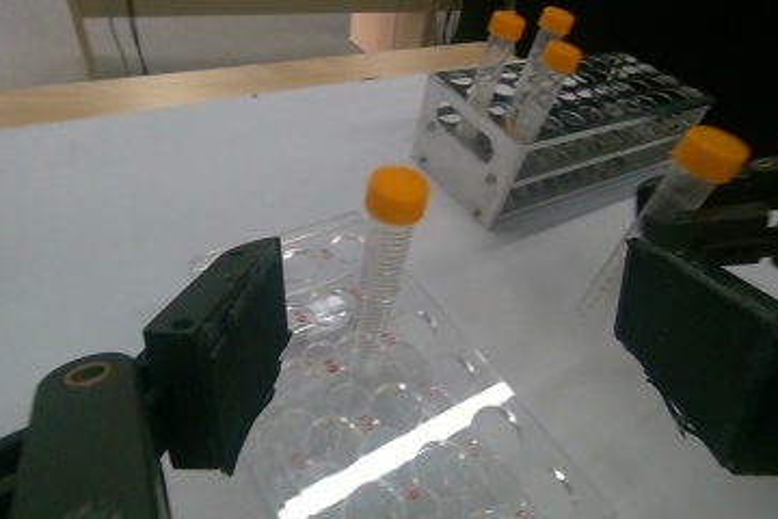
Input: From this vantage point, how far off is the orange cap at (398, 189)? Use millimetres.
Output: The depth is 155 millimetres.
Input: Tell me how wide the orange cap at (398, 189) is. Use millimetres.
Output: I'd estimate 20 millimetres.
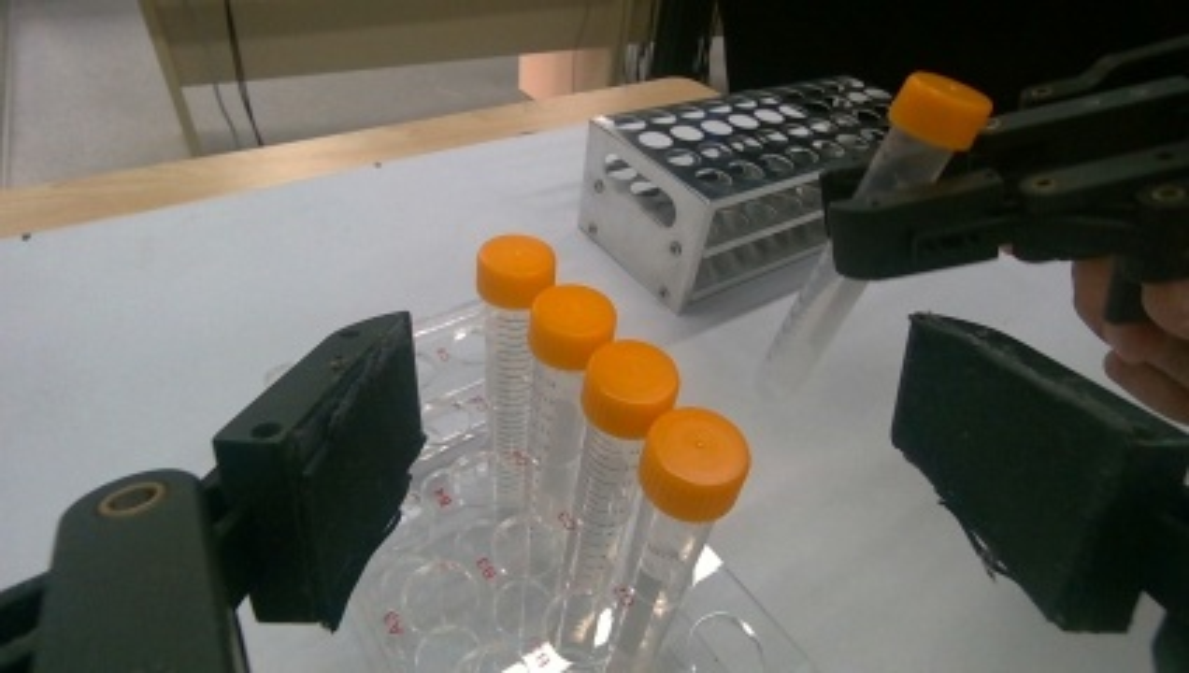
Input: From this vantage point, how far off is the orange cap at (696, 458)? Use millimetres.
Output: The depth is 116 millimetres.
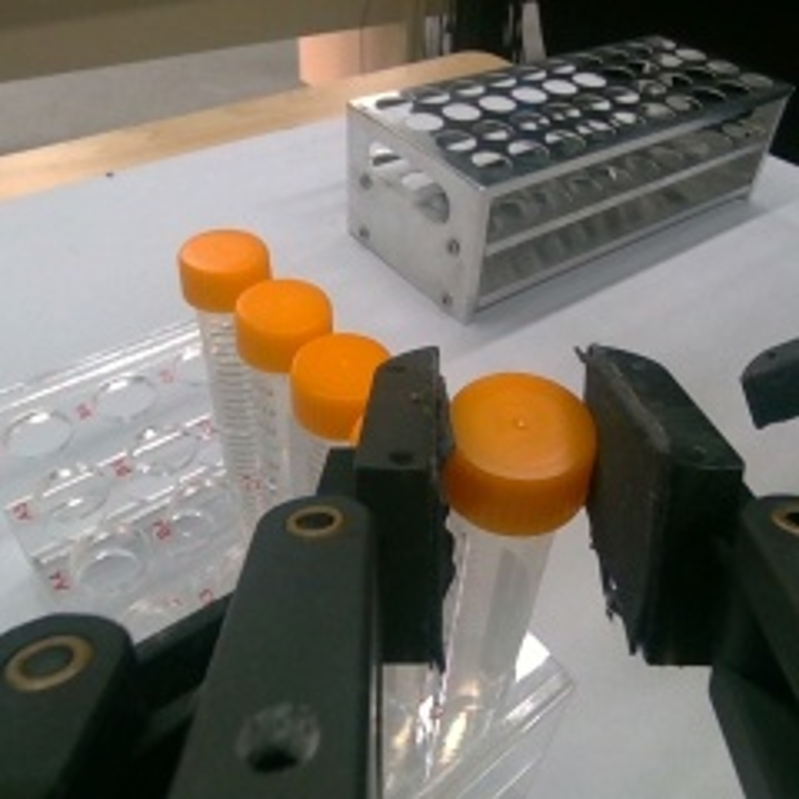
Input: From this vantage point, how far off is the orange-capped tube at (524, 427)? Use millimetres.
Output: The depth is 101 millimetres.
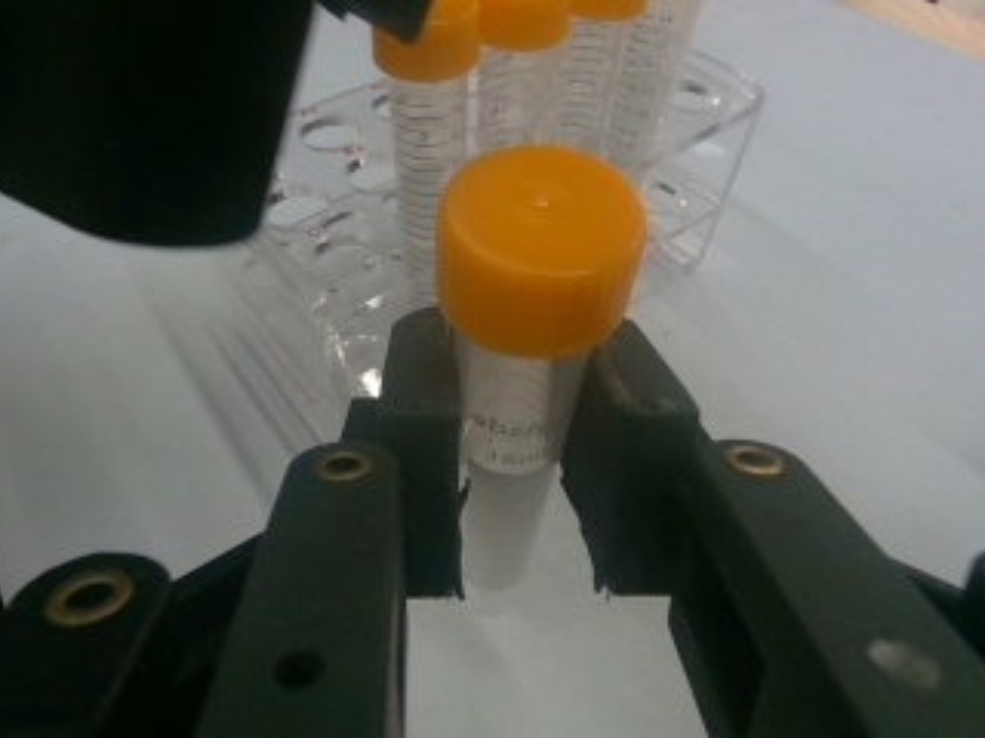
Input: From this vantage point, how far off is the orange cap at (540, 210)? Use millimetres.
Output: The depth is 58 millimetres.
